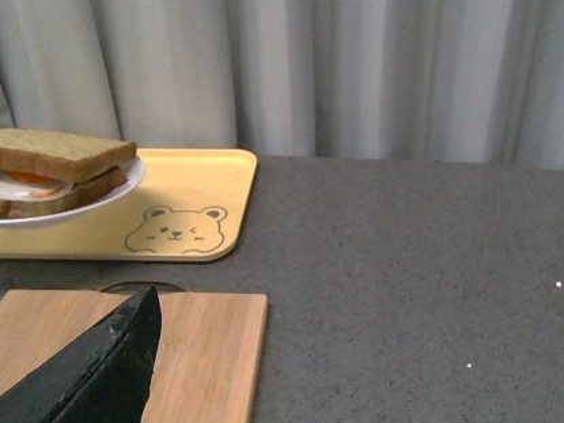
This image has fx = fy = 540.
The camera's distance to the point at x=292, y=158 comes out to 75cm.
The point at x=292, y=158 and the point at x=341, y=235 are 20cm apart.
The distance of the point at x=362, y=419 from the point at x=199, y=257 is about 24cm.
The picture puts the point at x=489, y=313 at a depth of 48cm.
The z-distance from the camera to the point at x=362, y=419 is 40cm.
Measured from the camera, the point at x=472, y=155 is 71cm away.
